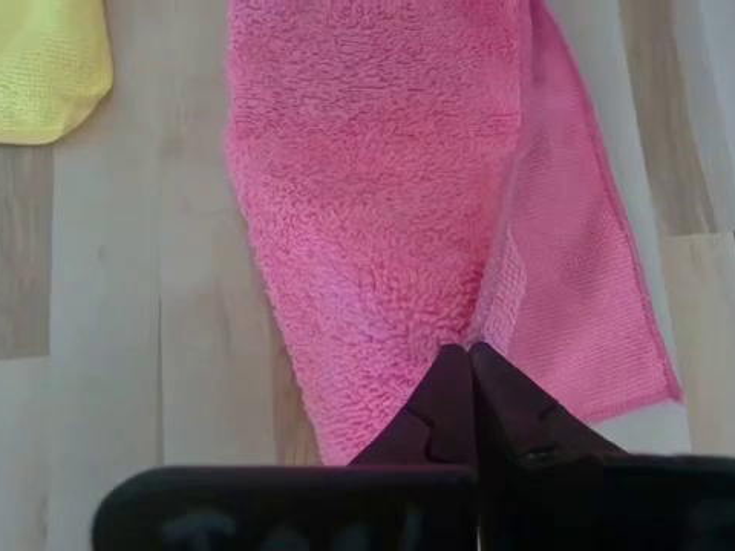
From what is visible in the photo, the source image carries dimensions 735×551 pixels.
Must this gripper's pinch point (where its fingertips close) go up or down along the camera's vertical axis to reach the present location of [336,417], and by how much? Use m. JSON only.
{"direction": "down", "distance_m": 0.029}

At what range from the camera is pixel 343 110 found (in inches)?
8.08

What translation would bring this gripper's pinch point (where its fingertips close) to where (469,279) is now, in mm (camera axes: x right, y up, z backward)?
(17, 18, -72)

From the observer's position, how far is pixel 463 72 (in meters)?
0.209

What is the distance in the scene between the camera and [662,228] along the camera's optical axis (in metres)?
0.218

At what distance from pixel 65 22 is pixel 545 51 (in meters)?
0.211

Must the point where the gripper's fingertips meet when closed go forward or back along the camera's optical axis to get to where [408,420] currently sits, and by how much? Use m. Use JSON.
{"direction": "back", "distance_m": 0.038}

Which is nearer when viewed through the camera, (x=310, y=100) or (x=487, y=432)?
(x=487, y=432)

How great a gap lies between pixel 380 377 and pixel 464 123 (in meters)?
0.110

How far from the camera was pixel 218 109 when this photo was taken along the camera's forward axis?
8.90 inches

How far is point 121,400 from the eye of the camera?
205 mm

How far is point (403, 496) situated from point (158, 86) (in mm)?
236

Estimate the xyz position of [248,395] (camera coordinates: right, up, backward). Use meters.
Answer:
(-0.047, -0.049, -0.206)

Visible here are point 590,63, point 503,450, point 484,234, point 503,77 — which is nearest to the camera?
point 503,450

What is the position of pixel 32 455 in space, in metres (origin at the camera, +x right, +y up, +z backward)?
(-0.129, -0.070, -0.202)

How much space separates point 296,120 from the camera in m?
0.205

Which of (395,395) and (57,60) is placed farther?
(57,60)

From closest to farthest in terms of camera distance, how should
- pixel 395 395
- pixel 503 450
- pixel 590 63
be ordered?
pixel 503 450
pixel 395 395
pixel 590 63

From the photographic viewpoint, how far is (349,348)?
175 millimetres

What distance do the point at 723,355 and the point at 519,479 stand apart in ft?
0.660

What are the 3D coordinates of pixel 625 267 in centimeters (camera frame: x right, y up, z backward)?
(11.3, 0.4, -20.9)

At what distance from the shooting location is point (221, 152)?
0.223 meters

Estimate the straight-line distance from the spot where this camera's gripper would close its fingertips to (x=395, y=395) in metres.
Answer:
0.062

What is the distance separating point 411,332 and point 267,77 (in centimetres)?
12.2

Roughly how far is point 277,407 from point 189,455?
3.9 cm

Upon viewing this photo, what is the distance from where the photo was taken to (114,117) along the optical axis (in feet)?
0.738
